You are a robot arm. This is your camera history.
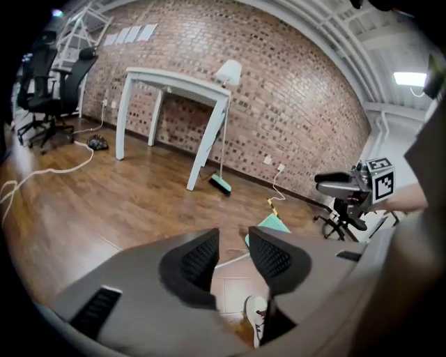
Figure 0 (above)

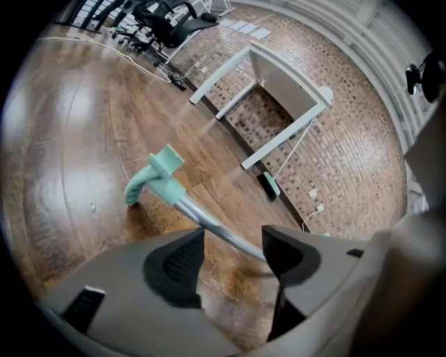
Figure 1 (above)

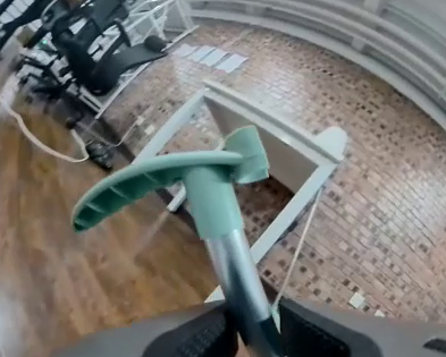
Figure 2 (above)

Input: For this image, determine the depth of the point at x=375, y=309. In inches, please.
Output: 25.9 inches
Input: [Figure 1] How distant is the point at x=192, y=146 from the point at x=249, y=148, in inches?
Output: 38.6 inches
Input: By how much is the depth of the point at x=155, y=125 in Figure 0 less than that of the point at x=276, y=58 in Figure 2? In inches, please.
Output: 24.6 inches
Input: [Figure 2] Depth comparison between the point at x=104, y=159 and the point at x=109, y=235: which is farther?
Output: the point at x=104, y=159
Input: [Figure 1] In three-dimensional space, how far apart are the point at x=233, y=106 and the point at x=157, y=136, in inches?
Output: 48.5 inches
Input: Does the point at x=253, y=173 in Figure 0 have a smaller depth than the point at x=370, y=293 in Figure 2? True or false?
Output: false
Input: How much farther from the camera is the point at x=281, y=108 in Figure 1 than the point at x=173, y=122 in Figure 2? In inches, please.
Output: 5.4 inches
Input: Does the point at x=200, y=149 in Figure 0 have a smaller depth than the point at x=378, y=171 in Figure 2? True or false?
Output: true
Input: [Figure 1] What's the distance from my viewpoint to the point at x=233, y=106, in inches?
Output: 45.9 inches
